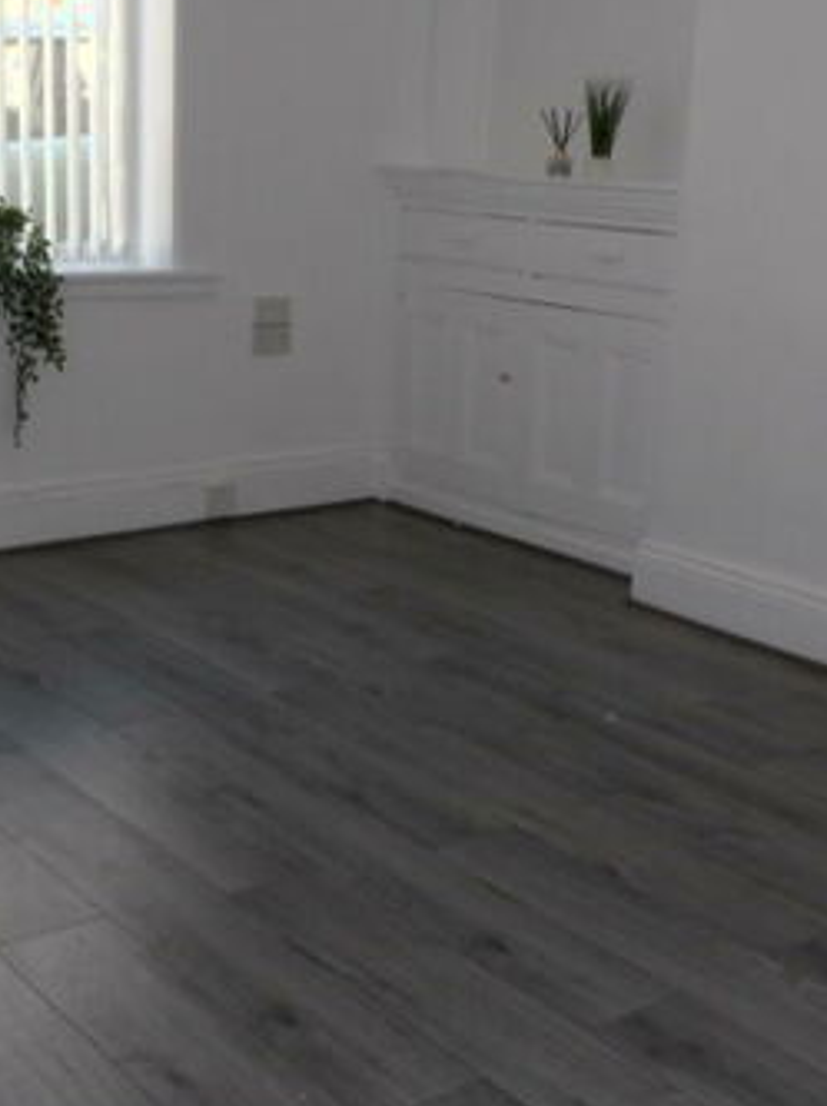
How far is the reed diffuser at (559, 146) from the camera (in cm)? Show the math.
Edges: (559, 105), (559, 178)
Actual span ≈ 21.3 cm
Apparent span = 178 - 105 = 73 px
Focal length ≈ 1610 px
Depth = focal length × actual span / apparent span = 1610 × 21.3 / 73 = 469.8 cm
